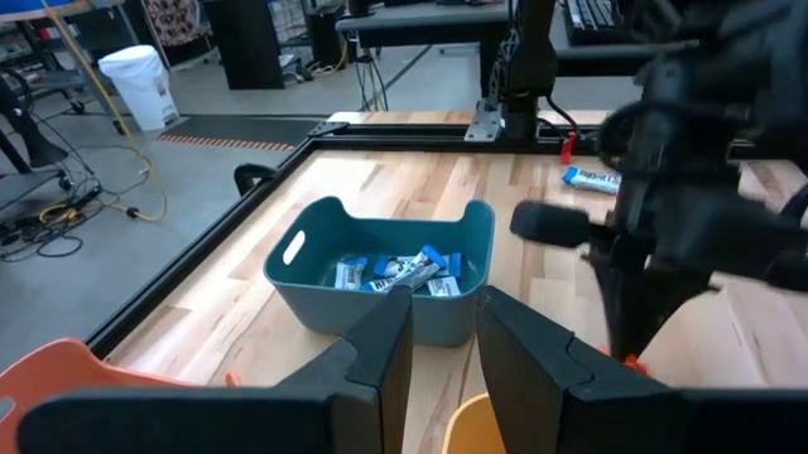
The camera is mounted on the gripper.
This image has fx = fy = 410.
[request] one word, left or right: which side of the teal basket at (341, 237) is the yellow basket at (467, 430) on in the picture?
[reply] right
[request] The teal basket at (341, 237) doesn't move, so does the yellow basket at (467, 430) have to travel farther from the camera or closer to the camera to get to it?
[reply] farther
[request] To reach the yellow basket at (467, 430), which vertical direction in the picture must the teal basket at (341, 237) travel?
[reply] down
